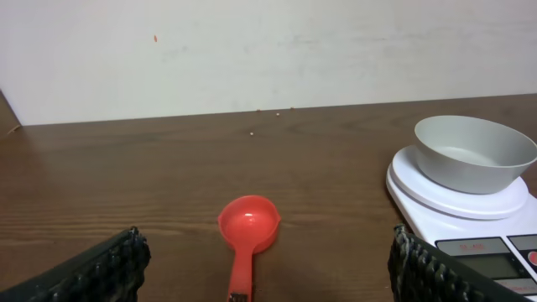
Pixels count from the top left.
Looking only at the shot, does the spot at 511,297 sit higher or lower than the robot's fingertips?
The spot at 511,297 is lower in the shot.
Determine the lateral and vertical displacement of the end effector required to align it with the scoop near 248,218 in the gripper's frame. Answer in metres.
To line the gripper up with the scoop near 248,218 in its own frame, it should move 0.025 m to the left and 0.133 m down.
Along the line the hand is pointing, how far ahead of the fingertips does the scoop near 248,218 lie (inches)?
Around 6.9 in to go.
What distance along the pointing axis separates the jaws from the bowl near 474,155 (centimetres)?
Approx. 24.1 cm.
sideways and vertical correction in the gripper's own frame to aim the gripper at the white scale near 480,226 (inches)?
Shift 8.5 in to the right and 4.7 in down.
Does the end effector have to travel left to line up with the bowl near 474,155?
No.
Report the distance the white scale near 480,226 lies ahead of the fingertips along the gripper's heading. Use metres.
About 0.144 m along the axis.
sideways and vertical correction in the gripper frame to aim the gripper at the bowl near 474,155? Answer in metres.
The alignment correction needed for the bowl near 474,155 in the gripper's own frame is 0.264 m to the right and 0.086 m down.
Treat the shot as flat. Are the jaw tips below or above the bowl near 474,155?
In the shot, the jaw tips are below the bowl near 474,155.
